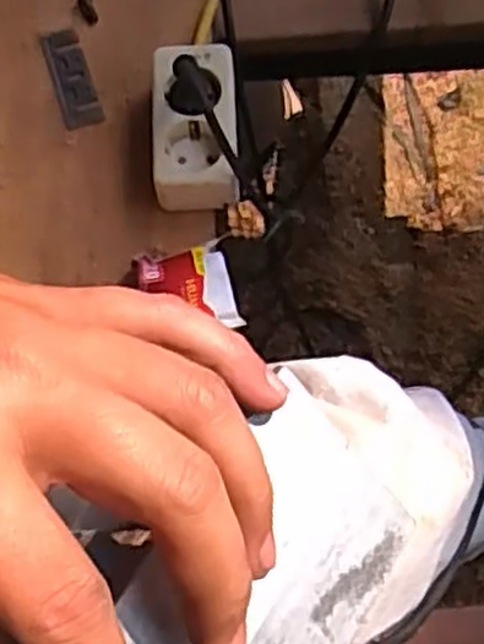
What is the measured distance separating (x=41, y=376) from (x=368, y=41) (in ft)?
1.851

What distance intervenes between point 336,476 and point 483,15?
53.2 centimetres

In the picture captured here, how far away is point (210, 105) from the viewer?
0.589m

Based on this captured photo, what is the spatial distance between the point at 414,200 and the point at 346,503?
4.962ft

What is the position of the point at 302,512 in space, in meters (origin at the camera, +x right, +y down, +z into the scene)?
(0.018, 0.055, 0.249)

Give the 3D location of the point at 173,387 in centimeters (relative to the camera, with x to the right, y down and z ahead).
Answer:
(-1.6, 1.6, 20.4)

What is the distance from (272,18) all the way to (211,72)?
4.13 inches

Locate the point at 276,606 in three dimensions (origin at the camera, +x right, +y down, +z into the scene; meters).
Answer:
(0.010, 0.080, 0.241)

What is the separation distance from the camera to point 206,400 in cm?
20.4

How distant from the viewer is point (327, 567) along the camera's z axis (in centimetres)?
25.3

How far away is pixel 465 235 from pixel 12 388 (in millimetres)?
1601

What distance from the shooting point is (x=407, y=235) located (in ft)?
5.539

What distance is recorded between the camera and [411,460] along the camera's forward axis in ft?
1.111

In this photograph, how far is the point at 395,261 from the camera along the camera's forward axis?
1.675 meters

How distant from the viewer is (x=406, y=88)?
1828 millimetres

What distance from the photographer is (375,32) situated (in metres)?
0.678

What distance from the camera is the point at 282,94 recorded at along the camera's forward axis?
1.658 m
